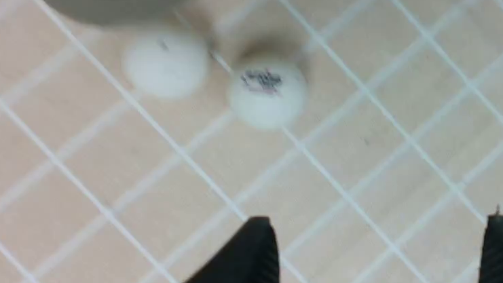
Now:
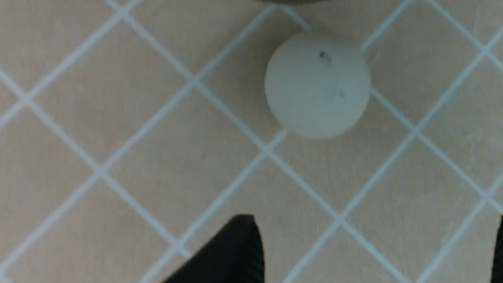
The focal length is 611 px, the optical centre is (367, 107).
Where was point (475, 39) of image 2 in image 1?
[310, 26]
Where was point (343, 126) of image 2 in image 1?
[180, 92]
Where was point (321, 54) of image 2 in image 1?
[161, 44]
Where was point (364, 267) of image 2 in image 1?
[197, 191]
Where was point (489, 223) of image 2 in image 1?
[299, 165]
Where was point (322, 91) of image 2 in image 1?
[160, 67]
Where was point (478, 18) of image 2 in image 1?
[316, 7]
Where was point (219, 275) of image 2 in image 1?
on the gripper
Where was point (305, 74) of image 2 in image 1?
[148, 53]
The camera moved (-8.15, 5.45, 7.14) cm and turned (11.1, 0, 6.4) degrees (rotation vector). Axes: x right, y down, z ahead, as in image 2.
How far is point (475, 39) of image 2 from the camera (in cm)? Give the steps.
Match in image 1: (310, 26)
Lens distortion: small
Without the rotation = (310, 26) rotated by (-11.1, 0, -6.4) degrees = (308, 151)
Parallax in x = 308 − 475 = -167 px
Pixels from centre = 308 − 367 = -59 px
Depth = (focal length × move right − pixels from centre × move ahead) ÷ parallax = (611 × (-8.15) − (-59) × 7.14) ÷ (-167) = (-4979.65 − (-421.26)) ÷ (-167) = -4558.39 ÷ (-167) = 27.3 cm
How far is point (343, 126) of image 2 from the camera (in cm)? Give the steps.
Match in image 1: (180, 92)
Lens distortion: small
Without the rotation = (180, 92) rotated by (-11.1, 0, -6.4) degrees = (183, 233)
Parallax in x = 183 − 343 = -160 px
Pixels from centre = 183 − 367 = -184 px
Depth = (focal length × move right − pixels from centre × move ahead) ÷ parallax = (611 × (-8.15) − (-184) × 7.14) ÷ (-160) = (-4979.65 − (-1313.76)) ÷ (-160) = -3665.89 ÷ (-160) = 22.9 cm
